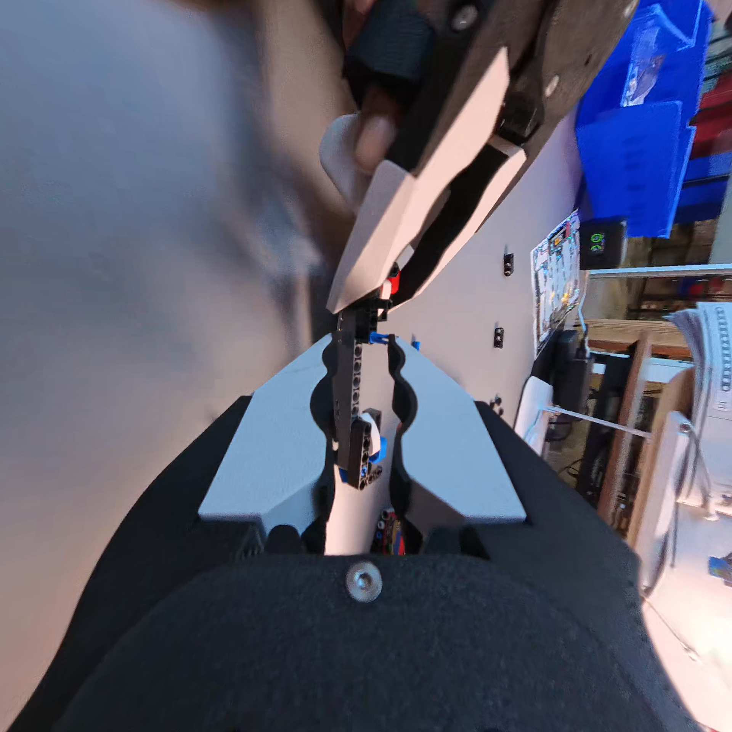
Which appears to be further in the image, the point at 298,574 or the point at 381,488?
the point at 381,488

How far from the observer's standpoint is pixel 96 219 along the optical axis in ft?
0.34

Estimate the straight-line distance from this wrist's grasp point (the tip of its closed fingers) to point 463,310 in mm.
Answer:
164

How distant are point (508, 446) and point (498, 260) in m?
0.29

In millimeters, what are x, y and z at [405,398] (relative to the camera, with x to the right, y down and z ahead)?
(13, 11, 100)

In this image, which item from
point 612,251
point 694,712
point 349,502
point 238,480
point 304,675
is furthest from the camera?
point 612,251

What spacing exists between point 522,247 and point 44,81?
0.39m

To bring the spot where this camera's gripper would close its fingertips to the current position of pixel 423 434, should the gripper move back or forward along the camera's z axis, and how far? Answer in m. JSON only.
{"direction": "back", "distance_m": 0.071}

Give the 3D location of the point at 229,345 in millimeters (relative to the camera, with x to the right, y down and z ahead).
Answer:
(-63, -10, 141)

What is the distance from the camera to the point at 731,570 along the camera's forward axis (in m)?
0.32

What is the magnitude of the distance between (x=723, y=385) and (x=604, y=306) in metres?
4.84

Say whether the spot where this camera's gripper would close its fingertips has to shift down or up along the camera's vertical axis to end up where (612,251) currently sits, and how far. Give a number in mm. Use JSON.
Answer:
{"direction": "up", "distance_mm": 167}

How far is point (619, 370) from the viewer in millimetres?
1512

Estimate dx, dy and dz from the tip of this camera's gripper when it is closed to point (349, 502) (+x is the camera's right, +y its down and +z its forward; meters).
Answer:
(-0.012, 0.110, 0.063)

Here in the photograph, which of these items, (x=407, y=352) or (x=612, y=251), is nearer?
(x=407, y=352)

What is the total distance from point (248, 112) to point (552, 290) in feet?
1.48

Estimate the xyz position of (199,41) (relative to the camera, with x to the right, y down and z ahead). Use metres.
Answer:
(-0.062, -0.122, 0.115)

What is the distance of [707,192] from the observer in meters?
3.27

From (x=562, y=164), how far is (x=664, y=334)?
2.32 metres

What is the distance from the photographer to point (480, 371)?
1.085ft

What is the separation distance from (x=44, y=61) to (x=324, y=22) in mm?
121

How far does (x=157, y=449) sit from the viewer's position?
12.7 centimetres

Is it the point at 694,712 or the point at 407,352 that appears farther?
the point at 694,712

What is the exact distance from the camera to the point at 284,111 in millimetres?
141

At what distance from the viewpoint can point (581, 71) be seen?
0.389 feet

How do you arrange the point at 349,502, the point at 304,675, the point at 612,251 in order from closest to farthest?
the point at 304,675 → the point at 349,502 → the point at 612,251

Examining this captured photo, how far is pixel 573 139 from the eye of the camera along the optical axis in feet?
1.36
